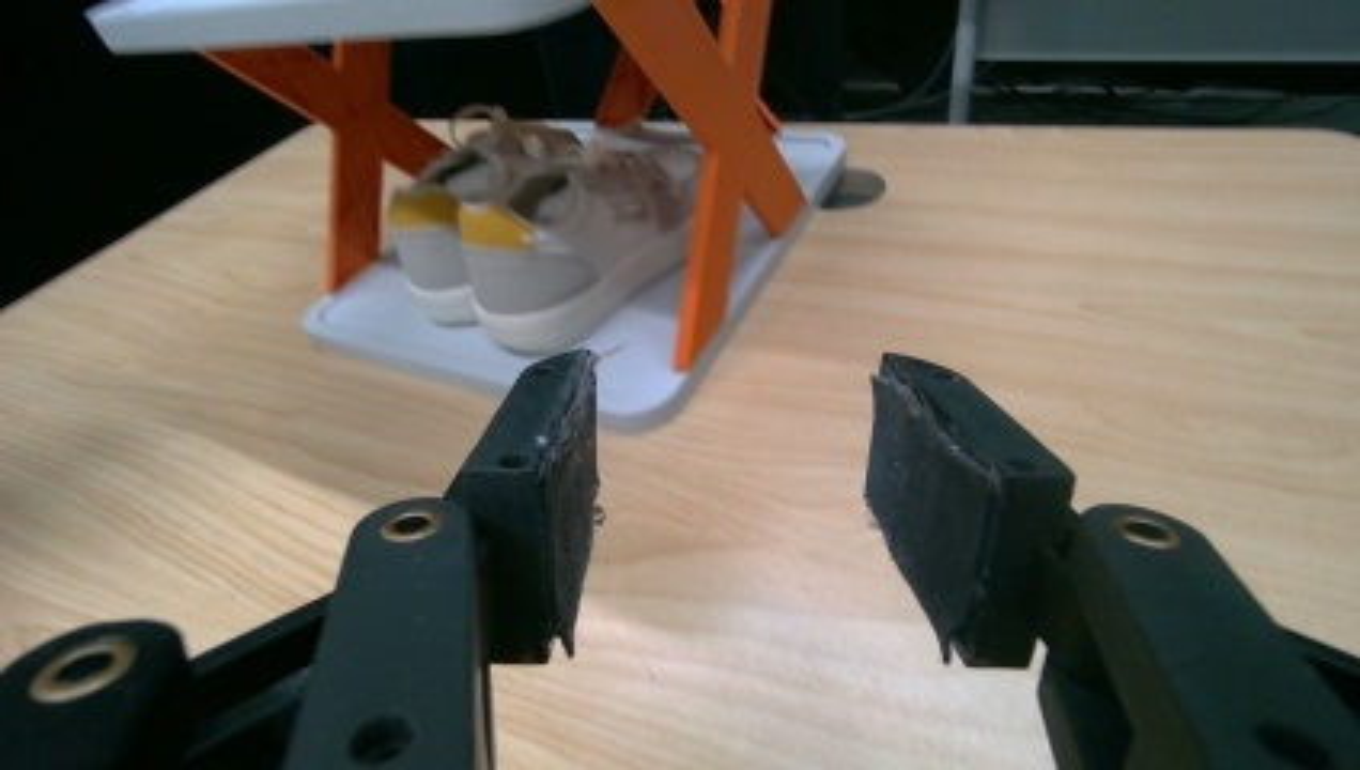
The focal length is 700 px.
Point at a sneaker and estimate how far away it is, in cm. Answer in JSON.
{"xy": [582, 239], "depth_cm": 30.4}
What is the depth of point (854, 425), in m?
0.273
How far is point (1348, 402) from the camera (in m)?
0.240
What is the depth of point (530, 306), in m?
0.305
